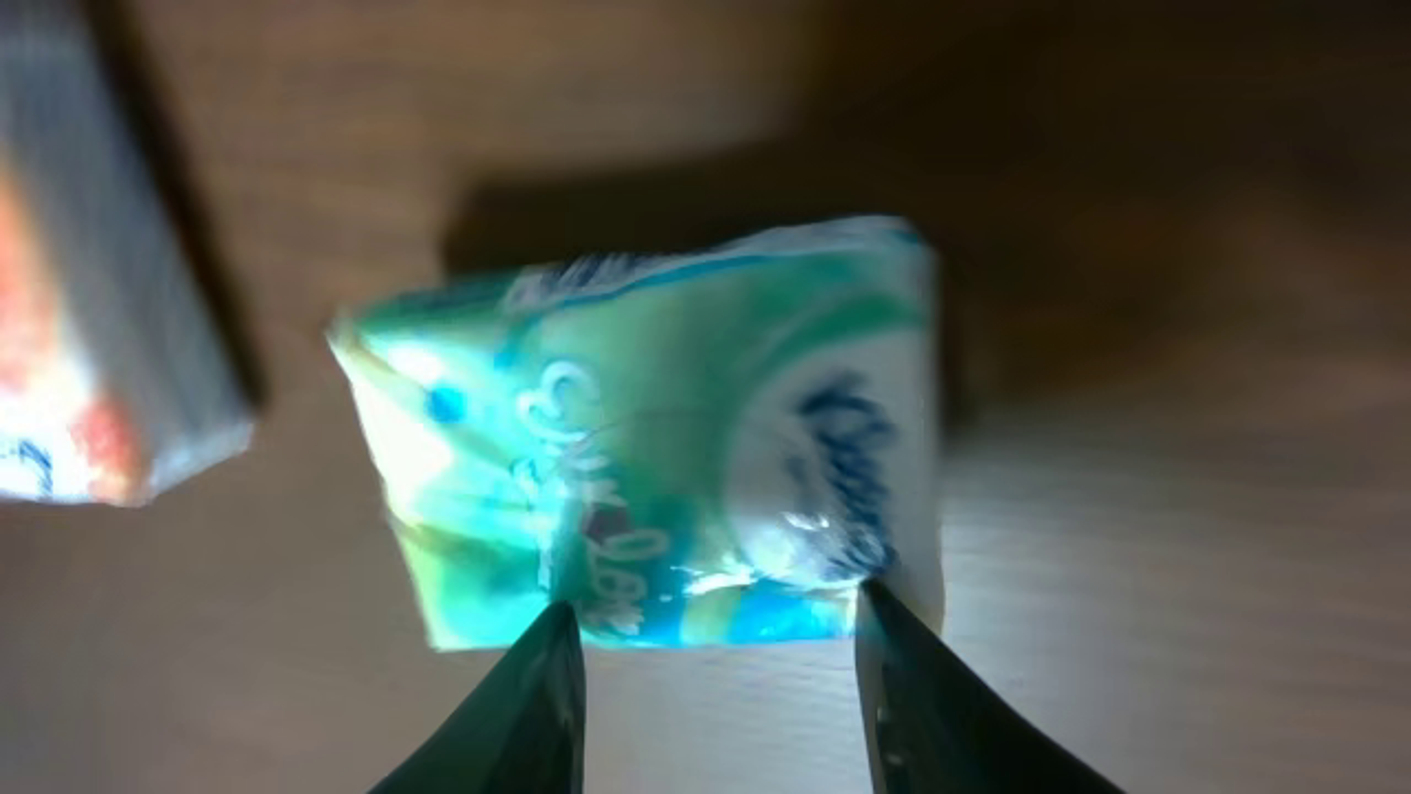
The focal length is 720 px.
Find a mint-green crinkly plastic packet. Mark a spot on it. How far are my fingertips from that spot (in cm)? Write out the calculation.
Where the fingertips would meet: pixel (697, 656), depth ≈ 9.5 cm
Mint-green crinkly plastic packet: pixel (649, 417), depth ≈ 8.7 cm
Ahead = object depth - fingertip depth = 8.7 - 9.5 = -0.8 cm
Right of the fingertips ≈ -0.6 cm
Down from the fingertips ≈ -3.2 cm
Distance = sqrt(ahead^2 + right^2 + down^2) = sqrt((-0.8)^2 + (-0.6)^2 + (-3.2)^2) = 3.4 cm
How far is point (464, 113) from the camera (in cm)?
10.8
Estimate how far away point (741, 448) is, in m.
0.087
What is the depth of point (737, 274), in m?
0.083
